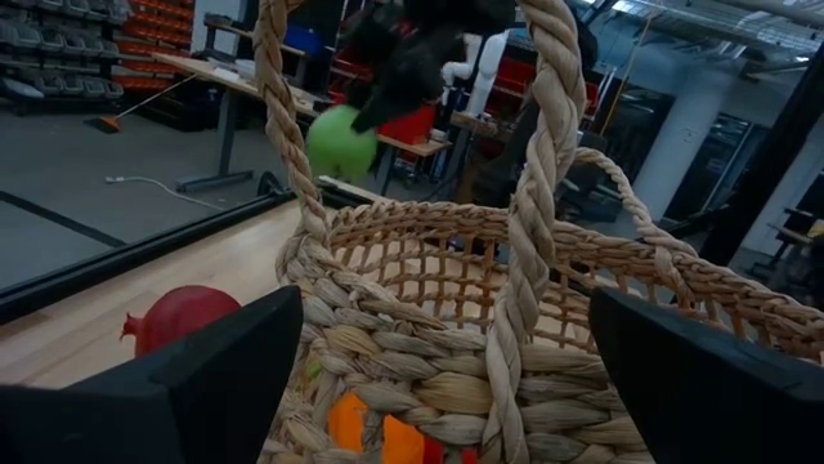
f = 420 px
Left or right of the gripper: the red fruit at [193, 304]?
Left, judging by the image.
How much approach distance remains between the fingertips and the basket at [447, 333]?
Approximately 1.3 centimetres.
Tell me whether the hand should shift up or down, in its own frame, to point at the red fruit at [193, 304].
The gripper should go down.
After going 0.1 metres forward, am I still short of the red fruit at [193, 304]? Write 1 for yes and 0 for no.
1
